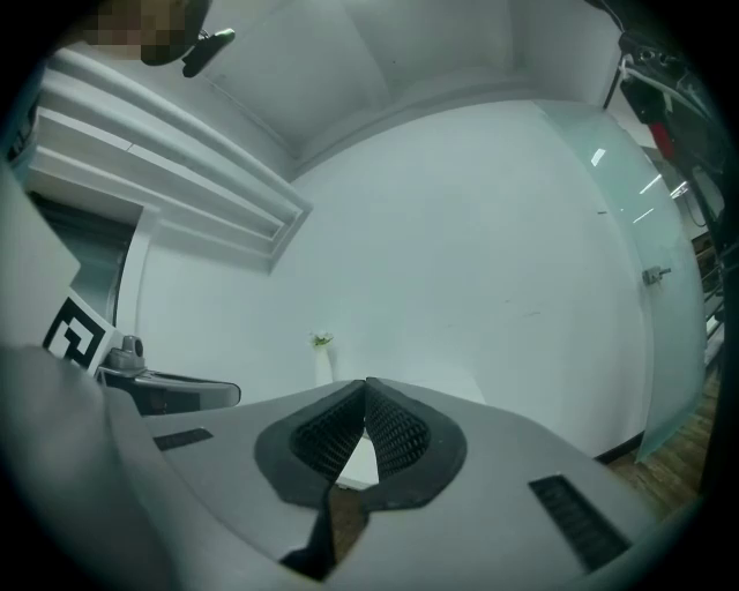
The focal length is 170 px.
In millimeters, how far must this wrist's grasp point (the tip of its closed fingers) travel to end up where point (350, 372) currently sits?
916

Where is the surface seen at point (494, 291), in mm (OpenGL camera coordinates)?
(575, 4, -703)

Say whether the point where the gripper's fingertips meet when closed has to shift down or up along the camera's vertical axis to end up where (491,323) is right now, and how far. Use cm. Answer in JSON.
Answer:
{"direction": "down", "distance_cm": 9.0}

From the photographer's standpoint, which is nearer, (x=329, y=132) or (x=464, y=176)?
(x=464, y=176)

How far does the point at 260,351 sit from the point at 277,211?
1.074 metres

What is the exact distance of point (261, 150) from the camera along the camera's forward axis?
1.258m

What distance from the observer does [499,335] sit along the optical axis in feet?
2.196

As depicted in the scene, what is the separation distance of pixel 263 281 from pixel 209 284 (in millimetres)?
429

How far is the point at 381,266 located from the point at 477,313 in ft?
1.767

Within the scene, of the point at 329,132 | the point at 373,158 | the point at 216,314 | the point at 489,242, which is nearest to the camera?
the point at 489,242

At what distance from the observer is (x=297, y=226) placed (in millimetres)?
1278

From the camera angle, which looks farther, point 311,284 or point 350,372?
point 311,284

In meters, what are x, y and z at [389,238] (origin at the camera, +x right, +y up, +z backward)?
(0.111, 0.303, -0.948)

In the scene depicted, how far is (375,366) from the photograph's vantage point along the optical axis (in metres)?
0.875

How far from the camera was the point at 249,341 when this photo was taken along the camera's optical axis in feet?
3.524

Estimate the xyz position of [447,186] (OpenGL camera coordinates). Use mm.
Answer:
(440, 602, -853)

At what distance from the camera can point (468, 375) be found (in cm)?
69.5

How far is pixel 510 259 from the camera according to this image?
27.06 inches

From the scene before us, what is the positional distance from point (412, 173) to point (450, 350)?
103.6cm

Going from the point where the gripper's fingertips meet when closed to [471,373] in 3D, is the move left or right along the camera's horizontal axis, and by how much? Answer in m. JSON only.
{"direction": "right", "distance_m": 0.473}

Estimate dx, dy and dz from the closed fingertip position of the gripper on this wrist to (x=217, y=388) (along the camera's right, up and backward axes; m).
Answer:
(-0.125, -0.031, -0.005)

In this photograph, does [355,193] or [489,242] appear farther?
[355,193]

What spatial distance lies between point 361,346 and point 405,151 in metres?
1.297

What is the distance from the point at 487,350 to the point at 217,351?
1504 mm

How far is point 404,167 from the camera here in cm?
97.7

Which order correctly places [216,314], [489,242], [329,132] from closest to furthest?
[489,242] → [216,314] → [329,132]

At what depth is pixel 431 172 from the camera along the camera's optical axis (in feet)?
2.961
